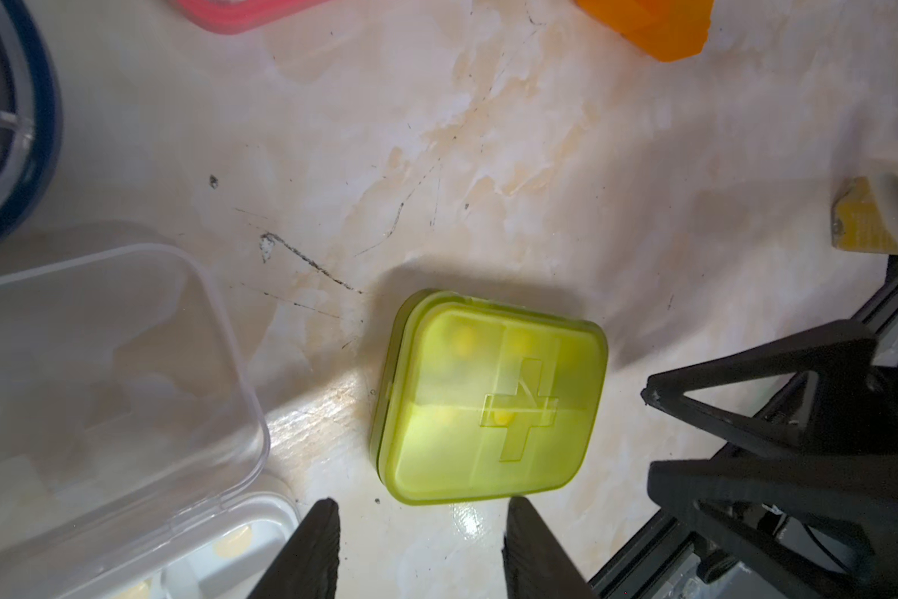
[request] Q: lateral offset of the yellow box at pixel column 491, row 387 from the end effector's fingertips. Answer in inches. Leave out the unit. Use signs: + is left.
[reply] -1.1
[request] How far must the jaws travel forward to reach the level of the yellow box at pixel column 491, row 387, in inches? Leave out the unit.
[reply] 1.9
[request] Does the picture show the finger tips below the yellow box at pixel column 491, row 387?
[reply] yes
